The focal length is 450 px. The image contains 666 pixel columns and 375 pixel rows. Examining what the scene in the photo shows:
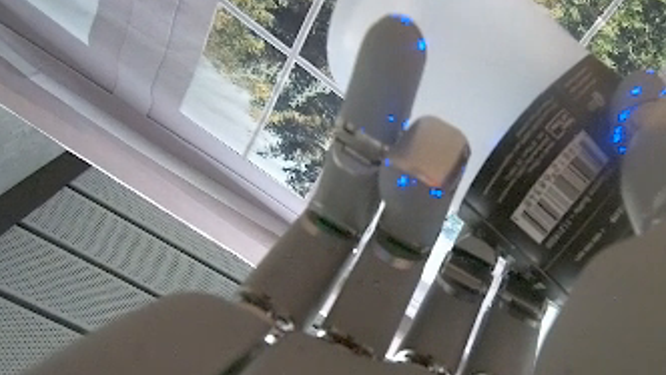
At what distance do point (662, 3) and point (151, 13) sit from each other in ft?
2.402

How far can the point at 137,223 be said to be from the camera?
5.594ft

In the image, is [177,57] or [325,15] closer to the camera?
[325,15]

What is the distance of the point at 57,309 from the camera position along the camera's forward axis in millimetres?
1444

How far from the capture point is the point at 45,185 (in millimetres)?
1646

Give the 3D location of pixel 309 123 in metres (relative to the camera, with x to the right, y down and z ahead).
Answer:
(-0.028, -0.093, 0.791)

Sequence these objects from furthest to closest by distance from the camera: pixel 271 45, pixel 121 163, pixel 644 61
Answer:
pixel 121 163, pixel 271 45, pixel 644 61

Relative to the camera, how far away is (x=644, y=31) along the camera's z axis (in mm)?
569

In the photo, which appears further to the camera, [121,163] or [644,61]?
[121,163]

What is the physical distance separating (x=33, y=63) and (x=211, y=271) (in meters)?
0.930

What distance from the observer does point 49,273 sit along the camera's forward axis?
1.495 m

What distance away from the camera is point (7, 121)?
1383mm

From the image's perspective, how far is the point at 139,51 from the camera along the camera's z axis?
831mm

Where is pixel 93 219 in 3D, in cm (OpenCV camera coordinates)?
(-71.1, 11.1, 164.8)

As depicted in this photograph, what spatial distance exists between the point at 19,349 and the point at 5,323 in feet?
0.242

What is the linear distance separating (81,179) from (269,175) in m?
1.082

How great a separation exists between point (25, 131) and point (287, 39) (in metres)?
1.031

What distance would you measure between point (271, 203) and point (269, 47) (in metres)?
0.257

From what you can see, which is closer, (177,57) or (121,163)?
(177,57)

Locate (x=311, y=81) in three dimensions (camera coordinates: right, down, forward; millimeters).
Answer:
(-23, -148, 759)

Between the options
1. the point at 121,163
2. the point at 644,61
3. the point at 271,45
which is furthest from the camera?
the point at 121,163

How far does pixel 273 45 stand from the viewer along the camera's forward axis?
753 millimetres

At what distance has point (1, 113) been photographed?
1344mm
